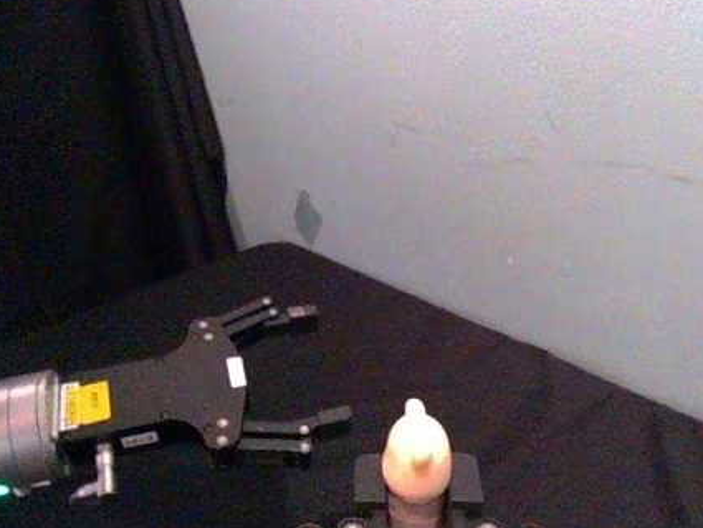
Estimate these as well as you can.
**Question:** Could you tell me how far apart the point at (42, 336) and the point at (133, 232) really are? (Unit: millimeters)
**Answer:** Just about 264 millimeters.

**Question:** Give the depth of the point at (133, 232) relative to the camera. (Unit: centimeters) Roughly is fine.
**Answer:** 98 centimeters or so.

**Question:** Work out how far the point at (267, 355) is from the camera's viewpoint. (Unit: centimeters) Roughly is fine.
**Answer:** About 64 centimeters.

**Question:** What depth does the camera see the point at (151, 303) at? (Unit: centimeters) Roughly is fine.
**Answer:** I'd estimate 78 centimeters.

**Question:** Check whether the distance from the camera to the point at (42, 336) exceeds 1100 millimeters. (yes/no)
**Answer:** no

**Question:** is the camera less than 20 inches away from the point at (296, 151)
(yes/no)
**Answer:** no

